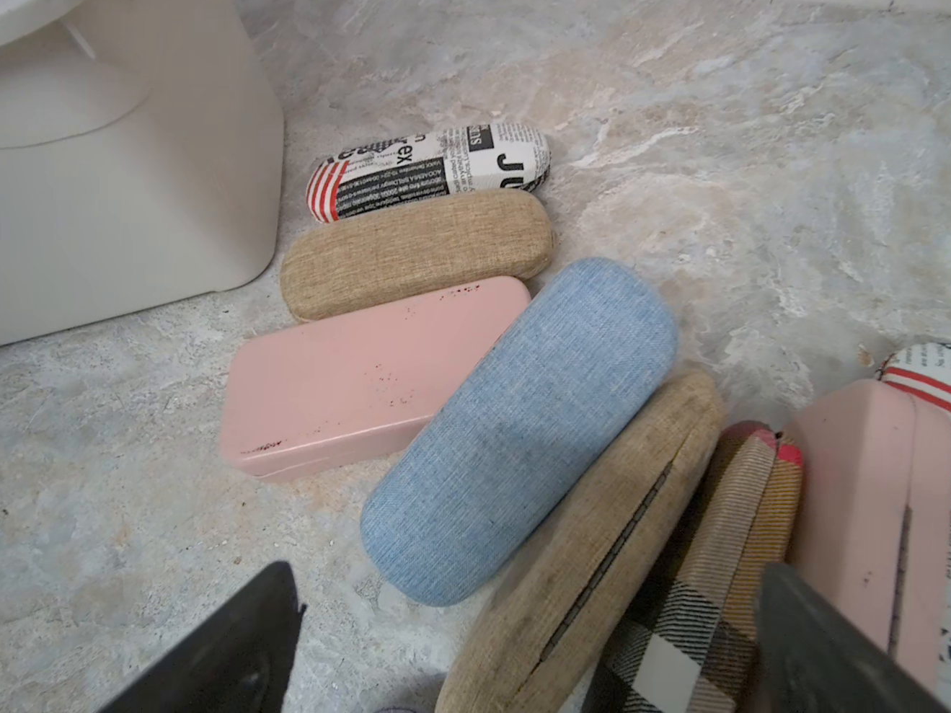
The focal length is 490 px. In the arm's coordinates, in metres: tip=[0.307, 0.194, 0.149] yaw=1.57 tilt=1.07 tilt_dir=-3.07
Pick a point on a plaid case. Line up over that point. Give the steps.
Plaid case: pixel (682, 645)
Spot straight below the gripper: (552, 617)
Error right in the picture ≈ 0.040 m
Error up in the picture ≈ -0.007 m
Picture right, in the arm's axes = (cos(yaw), sin(yaw)) = (cos(1.57), sin(1.57)) = (0.001, 1.000)
Picture up, in the arm's axes = (-sin(yaw), cos(yaw)) = (-1.000, 0.001)
Move = error right * picture right + error up * picture up = 0.040 * (0.001, 1.000) + (-0.007) * (-1.000, 0.001) = (0.007, 0.040) m
New position = tip + move = (0.307, 0.194) + (0.007, 0.040) = (0.314, 0.234) m
Length of the move = sqrt(0.007^2 + 0.040^2) = 0.041 m
Lined up before the move (within 0.02 m)? 0.041 >= 0.02, so no
